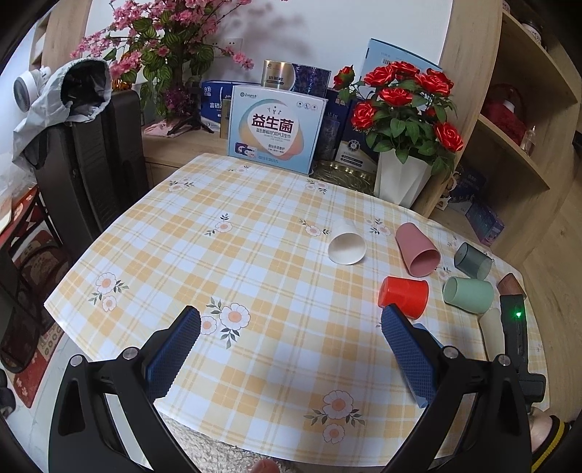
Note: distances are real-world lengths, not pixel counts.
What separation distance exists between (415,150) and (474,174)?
1.557 ft

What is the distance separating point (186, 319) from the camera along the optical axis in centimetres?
9.3

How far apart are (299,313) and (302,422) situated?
0.146m

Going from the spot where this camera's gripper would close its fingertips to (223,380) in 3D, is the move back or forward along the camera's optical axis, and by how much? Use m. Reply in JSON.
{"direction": "forward", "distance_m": 0.078}

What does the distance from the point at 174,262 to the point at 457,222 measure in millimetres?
901

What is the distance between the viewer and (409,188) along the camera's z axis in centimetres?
51.6

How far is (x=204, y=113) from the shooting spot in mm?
770

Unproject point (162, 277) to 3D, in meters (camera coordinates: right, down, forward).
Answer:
(-0.184, 0.052, 0.286)

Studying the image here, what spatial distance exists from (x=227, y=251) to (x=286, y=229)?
0.121 m

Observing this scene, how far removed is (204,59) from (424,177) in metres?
0.876

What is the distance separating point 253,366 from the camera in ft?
0.750

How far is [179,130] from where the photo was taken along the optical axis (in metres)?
0.771

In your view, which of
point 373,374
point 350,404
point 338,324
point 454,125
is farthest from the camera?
point 454,125

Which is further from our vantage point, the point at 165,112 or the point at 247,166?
the point at 165,112

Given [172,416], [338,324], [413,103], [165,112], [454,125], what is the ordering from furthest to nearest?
[165,112] → [454,125] → [413,103] → [338,324] → [172,416]

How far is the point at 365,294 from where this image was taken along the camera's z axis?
33.5cm

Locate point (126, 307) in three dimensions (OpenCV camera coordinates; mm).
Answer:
(-223, 91, 237)

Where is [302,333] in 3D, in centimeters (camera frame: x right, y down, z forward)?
(1.6, 11.8, 27.3)

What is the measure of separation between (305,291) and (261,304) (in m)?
0.068

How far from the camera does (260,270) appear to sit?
33.4 centimetres

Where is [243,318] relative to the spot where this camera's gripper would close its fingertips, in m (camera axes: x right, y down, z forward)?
(-0.059, 0.064, 0.141)

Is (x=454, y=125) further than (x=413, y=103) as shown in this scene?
Yes

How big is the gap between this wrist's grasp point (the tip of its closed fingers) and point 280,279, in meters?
0.199

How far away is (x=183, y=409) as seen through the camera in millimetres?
171

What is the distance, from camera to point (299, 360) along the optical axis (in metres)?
0.245

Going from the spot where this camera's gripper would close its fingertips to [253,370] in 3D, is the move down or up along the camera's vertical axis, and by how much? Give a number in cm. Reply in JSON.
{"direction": "down", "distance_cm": 11.3}

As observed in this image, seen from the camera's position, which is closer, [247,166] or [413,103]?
[413,103]
